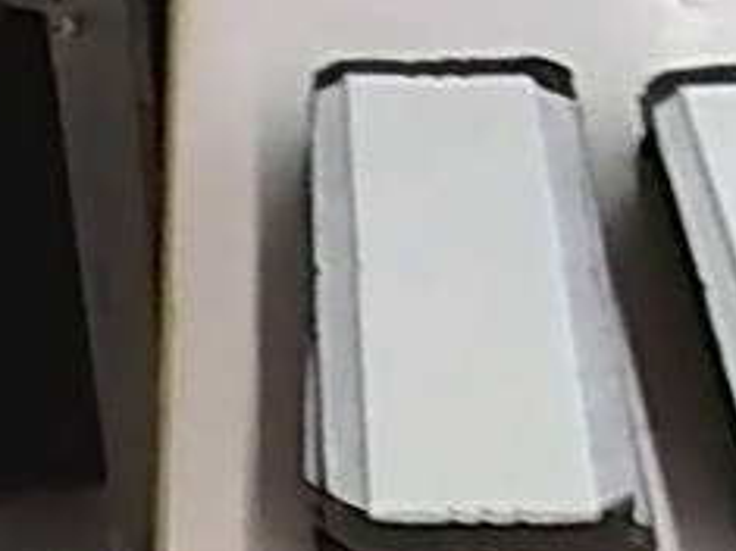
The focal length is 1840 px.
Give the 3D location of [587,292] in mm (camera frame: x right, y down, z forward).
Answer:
(55, 4, 466)

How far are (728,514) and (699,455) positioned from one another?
0.054 feet

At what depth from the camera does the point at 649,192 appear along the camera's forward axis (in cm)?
51.1

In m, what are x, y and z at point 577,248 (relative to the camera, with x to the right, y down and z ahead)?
(0.054, -0.007, 0.477)

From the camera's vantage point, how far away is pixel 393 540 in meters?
0.41

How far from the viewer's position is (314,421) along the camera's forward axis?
1.407 ft

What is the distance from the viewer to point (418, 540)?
16.22 inches

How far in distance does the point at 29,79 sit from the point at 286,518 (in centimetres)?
47.0

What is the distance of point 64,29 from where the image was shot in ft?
2.72

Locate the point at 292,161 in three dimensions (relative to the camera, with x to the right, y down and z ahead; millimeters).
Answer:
(-21, -32, 521)

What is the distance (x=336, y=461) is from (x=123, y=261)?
20.03 inches

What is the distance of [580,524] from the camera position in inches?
16.36

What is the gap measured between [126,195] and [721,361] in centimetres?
48.3

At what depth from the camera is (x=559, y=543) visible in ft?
1.35

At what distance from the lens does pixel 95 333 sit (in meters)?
0.95

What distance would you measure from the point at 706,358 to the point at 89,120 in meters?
0.46

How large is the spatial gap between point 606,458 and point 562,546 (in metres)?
0.03

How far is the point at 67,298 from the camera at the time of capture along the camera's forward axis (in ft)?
3.10
